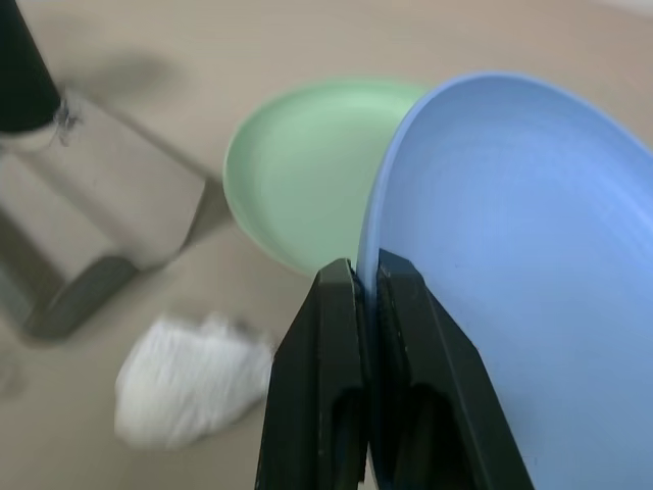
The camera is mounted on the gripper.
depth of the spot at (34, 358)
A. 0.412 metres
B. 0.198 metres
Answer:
B
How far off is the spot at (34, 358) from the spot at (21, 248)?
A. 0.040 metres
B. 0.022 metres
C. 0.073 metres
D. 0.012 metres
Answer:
C
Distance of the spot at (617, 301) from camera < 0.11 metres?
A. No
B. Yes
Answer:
A
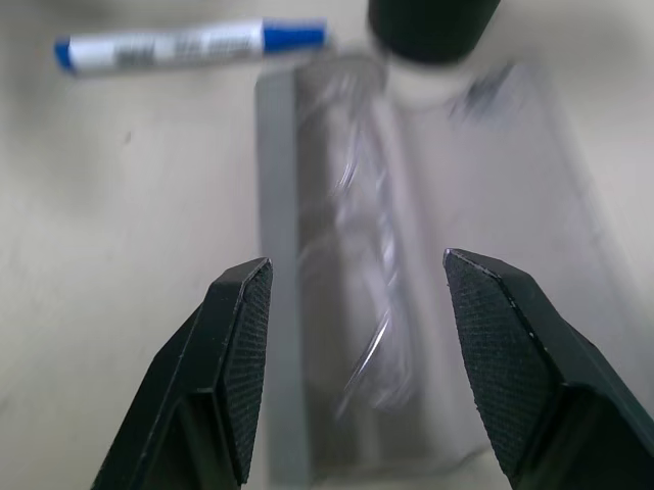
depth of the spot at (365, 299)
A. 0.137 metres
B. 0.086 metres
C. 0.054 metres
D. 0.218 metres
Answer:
A
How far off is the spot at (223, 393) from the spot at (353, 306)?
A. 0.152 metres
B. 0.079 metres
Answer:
B
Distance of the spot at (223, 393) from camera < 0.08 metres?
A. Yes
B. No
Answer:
A
